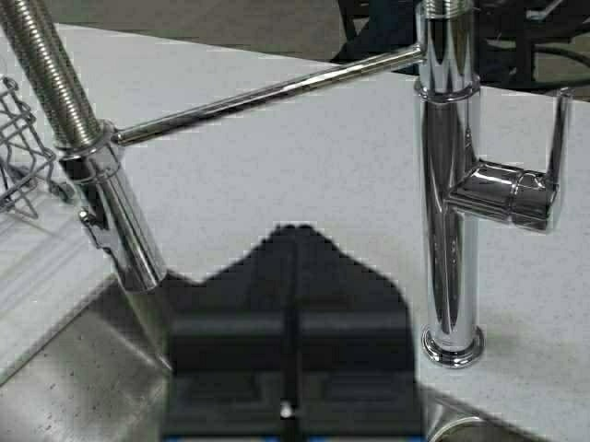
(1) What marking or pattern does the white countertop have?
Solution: Fine grey speckles
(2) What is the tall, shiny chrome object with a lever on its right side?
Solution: It is a kitchen faucet.
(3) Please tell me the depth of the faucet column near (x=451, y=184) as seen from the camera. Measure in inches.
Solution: About 16.3 inches from the camera.
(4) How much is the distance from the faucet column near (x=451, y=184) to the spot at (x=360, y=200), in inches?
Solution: Somewhere around 12.2 inches.
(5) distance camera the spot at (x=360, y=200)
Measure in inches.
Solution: Roughly 28.4 inches.
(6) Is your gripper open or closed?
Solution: Closed
